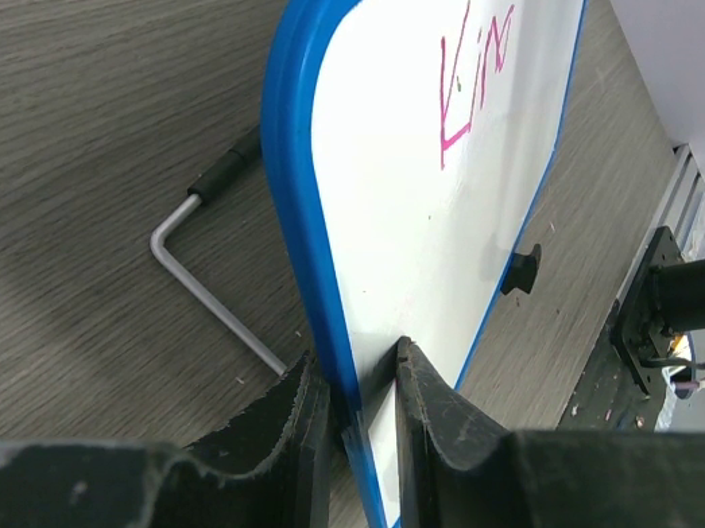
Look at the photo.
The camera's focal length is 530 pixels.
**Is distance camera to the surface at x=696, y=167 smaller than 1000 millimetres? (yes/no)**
yes

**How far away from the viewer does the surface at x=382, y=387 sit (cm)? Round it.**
I'd say 14 centimetres.

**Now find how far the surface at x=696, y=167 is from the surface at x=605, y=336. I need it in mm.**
About 411 millimetres, straight-line.

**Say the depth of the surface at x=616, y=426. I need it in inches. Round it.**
I'd say 16 inches.

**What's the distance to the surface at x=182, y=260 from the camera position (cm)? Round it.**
It's roughly 21 centimetres from the lens.

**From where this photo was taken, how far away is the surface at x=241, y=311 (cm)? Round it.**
Approximately 22 centimetres.

